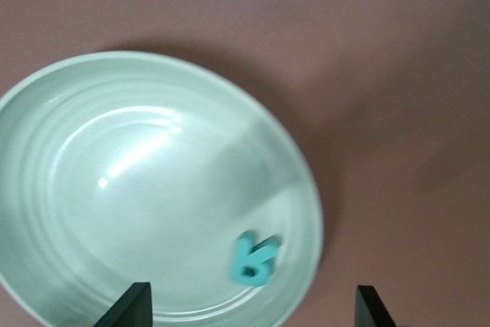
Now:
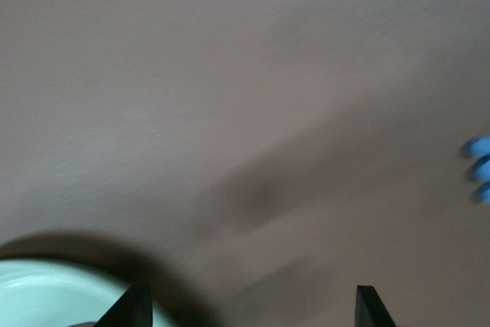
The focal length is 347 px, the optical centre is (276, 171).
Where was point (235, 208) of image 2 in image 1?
out of view
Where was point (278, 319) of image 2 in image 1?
[390, 120]
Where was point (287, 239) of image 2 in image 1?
[399, 12]
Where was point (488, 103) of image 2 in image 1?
out of view
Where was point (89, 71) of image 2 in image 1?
out of view
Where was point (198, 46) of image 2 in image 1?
out of view
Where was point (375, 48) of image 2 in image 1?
out of view
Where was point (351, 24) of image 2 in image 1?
out of view
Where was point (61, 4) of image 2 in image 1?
out of view
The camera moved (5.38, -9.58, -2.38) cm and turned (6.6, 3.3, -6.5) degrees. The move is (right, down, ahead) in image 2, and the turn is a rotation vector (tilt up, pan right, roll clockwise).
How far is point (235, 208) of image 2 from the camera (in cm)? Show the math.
Same point in image 1: out of view, so can't triangulate
Depth ≈ 20.8 cm
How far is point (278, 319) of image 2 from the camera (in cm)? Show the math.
Same point in image 1: (390, 120)
Lens distortion: small
Corrected for the turn = (390, 120) rotated by (-6.6, -3.3, 6.5) degrees = (370, 173)
Shift in y = 173 − 319 = -146 px
Pixels from centre = 173 − 171 = 2 px
Depth = (focal length × move down − pixels from centre × move ahead) / shift = (347 × (-9.58) − 2 × (-2.38)) / (-146) = (-3324.26 − (-4.76)) / (-146) = -3319.5 / (-146) = 22.7 cm
